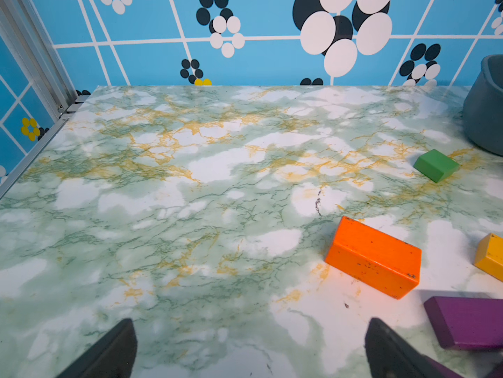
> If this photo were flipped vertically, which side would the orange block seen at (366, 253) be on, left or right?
Right
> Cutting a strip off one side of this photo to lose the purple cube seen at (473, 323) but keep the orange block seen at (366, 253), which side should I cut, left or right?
Right
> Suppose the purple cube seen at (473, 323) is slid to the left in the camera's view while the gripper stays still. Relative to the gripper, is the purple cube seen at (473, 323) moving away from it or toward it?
Toward it
